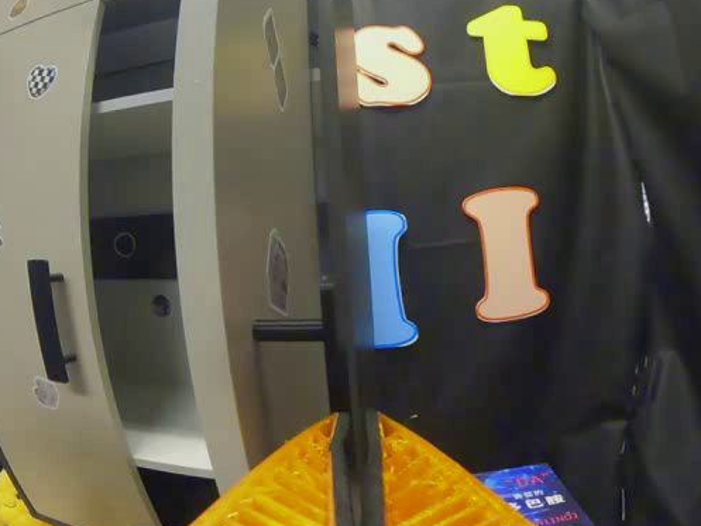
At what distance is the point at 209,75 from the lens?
0.131 m

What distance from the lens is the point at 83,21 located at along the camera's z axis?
367mm

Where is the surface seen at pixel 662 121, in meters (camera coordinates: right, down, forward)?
(0.606, -0.295, 0.684)

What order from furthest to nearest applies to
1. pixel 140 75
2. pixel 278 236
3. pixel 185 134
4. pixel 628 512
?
1. pixel 628 512
2. pixel 140 75
3. pixel 278 236
4. pixel 185 134

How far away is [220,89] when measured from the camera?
139 millimetres

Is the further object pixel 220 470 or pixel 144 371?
pixel 144 371

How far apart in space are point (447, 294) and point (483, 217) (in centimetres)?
19.4

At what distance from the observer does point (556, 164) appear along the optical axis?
0.885 metres

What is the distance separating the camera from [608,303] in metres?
0.866

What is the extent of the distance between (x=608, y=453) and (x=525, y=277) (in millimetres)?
524

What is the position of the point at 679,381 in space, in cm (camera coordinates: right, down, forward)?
(66.4, 29.2, 71.7)

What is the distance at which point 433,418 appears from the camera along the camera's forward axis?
93.2 cm

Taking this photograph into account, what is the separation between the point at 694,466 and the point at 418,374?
0.660m

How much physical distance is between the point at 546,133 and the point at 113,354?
0.991 metres

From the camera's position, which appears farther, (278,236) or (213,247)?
(278,236)

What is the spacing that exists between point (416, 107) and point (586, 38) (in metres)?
0.483

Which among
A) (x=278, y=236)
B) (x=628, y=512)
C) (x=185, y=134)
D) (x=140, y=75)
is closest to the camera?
(x=185, y=134)

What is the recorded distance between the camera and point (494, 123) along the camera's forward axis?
2.941 ft

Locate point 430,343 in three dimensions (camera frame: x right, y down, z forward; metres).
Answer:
(0.167, 0.193, 0.923)

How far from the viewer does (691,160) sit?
0.627m

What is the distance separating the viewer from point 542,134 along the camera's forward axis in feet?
2.907

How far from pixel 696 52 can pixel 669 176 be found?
28.1cm
